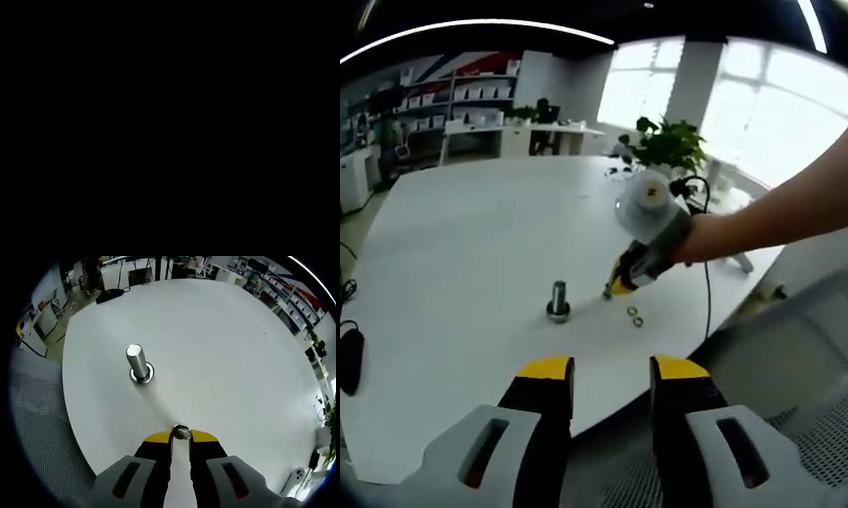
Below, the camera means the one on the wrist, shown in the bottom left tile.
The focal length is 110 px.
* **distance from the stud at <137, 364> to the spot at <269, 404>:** 260 millimeters
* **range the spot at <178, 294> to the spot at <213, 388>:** 333 millimeters
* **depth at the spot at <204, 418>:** 153 millimeters
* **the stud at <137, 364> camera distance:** 118 millimeters
